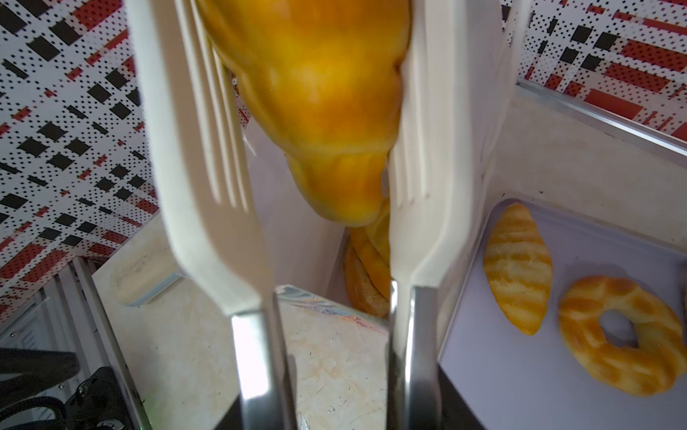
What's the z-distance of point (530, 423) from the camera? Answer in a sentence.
From the viewpoint of this photo, point (530, 423) is 27.9 cm away.
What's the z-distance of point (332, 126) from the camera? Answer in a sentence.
From the viewpoint of this photo, point (332, 126) is 6.9 cm away.
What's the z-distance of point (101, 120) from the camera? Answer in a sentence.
From the viewpoint of this photo, point (101, 120) is 40.3 cm away.
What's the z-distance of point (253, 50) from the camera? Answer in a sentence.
From the viewpoint of this photo, point (253, 50) is 5.9 cm away.
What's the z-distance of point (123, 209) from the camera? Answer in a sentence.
From the viewpoint of this photo, point (123, 209) is 50.4 cm away.
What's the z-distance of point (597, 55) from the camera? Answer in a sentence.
From the viewpoint of this photo, point (597, 55) is 37.2 cm away.
